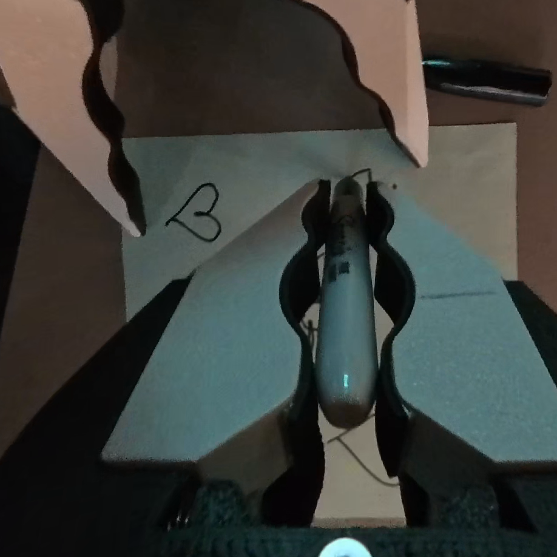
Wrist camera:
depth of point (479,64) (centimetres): 16.1
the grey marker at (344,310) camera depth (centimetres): 9.5
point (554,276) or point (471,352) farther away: point (554,276)
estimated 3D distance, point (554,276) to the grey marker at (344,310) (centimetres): 12.4
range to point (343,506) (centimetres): 20.6
